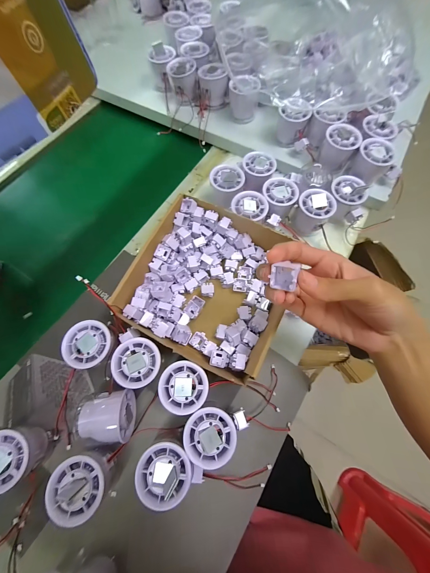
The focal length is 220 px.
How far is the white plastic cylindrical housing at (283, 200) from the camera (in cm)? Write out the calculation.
Edges: (281, 177), (281, 219)
Physical span ≈ 7.2 cm
Span in the image = 219 − 177 = 42 px
Distance from the camera = focal length × physical span ÷ span in the image = 220 × 7.2 ÷ 42 = 37.7 cm
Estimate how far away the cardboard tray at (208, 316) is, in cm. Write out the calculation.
Edges: (139, 250), (280, 322)
Physical span ≈ 23.4 cm
Span in the image = √((280 − 139)² + (322 − 250)²) = 158 px
Distance from the camera = focal length × physical span ÷ span in the image = 220 × 23.4 ÷ 158 = 32.6 cm
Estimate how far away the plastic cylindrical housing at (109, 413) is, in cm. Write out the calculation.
Edges: (77, 416), (136, 416)
Physical span ≈ 7.2 cm
Span in the image = 136 − 77 = 59 px
Distance from the camera = focal length × physical span ÷ span in the image = 220 × 7.2 ÷ 59 = 26.8 cm
